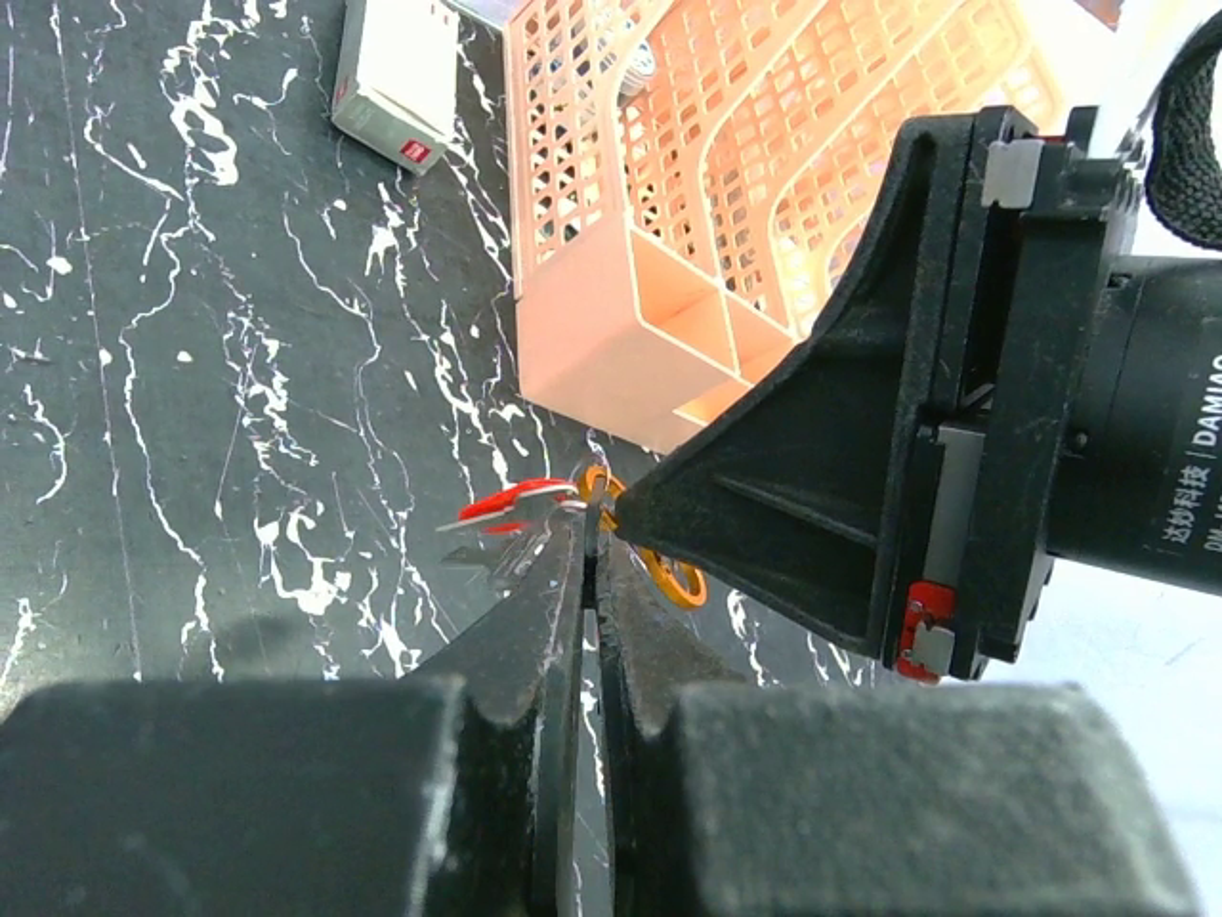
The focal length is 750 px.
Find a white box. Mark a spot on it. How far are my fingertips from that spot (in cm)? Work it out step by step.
Where the fingertips would meet: at (588, 559), depth ≈ 14.9 cm
White box: at (396, 81), depth ≈ 37.8 cm
Forward = object depth - fingertip depth = 37.8 - 14.9 = 22.9 cm
Right of the fingertips ≈ -10.0 cm
Down from the fingertips ≈ -21.3 cm
Total distance = √(forward² + right² + down²) = √(22.9² + (-10.0)² + (-21.3)²) = 32.8 cm
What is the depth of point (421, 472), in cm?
34.3
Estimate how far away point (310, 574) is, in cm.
28.6
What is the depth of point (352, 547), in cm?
30.3
